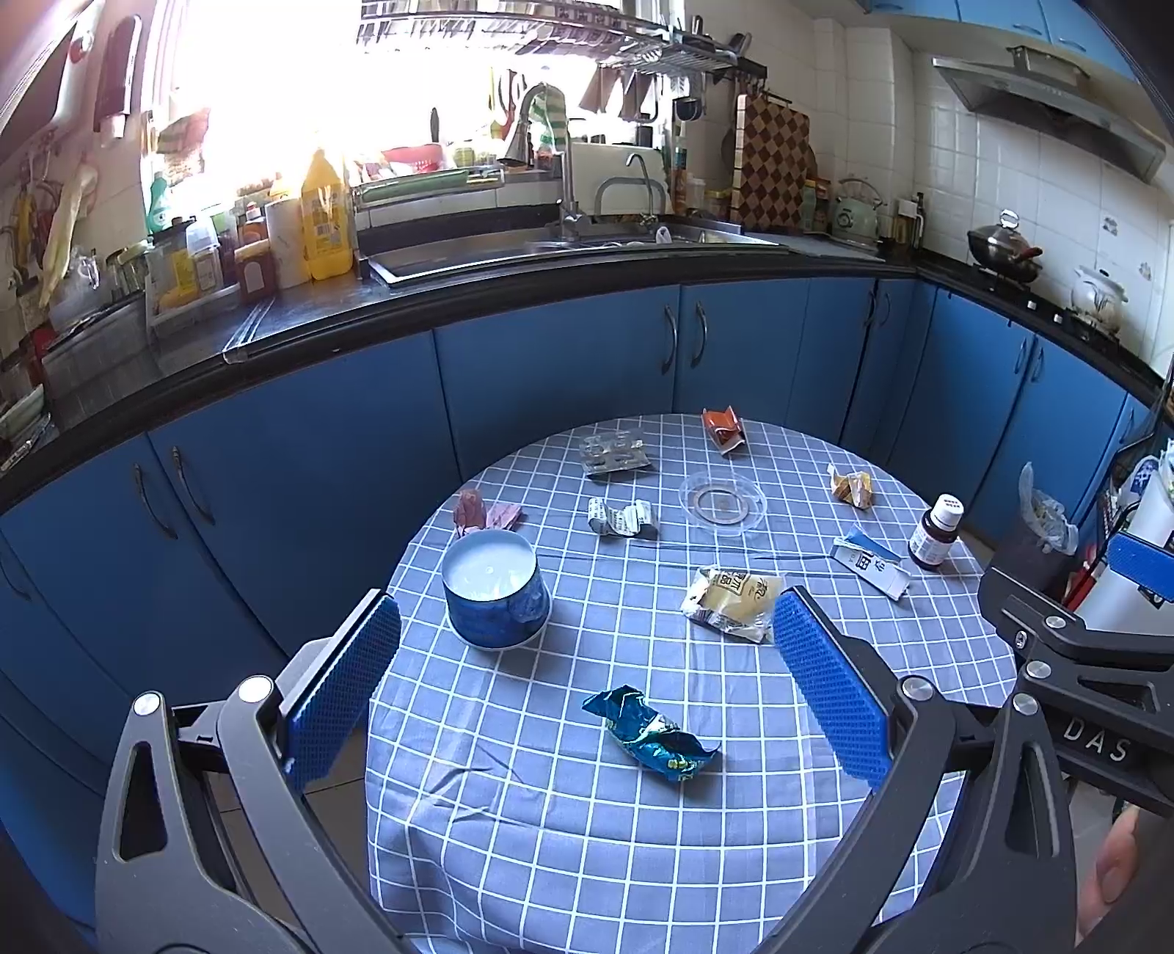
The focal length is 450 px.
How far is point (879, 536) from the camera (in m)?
0.390
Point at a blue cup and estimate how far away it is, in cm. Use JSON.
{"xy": [495, 591], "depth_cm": 29.3}
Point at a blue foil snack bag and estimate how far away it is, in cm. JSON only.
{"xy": [654, 740], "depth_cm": 23.0}
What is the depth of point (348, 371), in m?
0.444
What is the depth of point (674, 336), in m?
0.671
